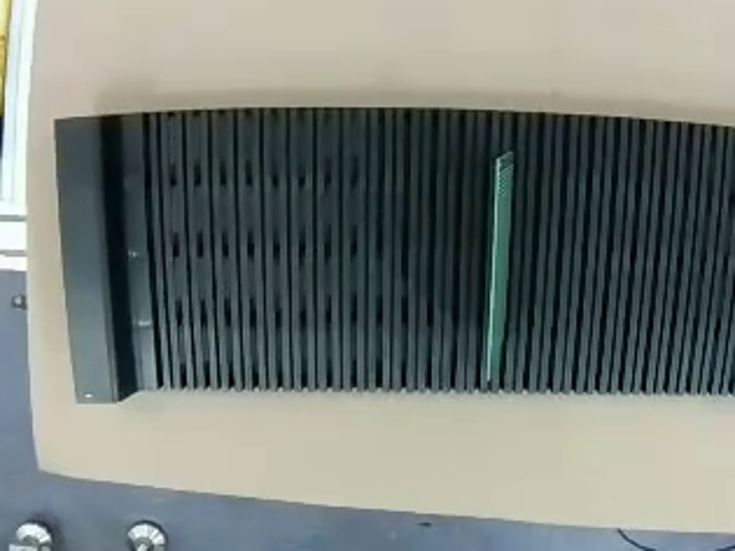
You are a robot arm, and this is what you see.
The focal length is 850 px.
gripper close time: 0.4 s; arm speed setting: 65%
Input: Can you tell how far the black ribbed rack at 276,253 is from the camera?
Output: The black ribbed rack at 276,253 sits about 20.3 inches away.
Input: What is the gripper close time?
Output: The gripper close time is 0.4 s.
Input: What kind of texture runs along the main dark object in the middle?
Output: It has many narrow parallel ridges with slots between them.
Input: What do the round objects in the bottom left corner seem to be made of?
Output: They seem to be made of shiny metal.
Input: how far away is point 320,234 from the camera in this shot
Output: About 20.1 inches from the camera.
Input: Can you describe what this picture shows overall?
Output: A long black slotted rack lies on a tan surface, with one thin green board standing upright in one of its slots. Below the tan surface is a dark grey-blue area with two round, shiny metallic objects near the bottom left corner. A bit of white and yellow shows at the upper left edge.
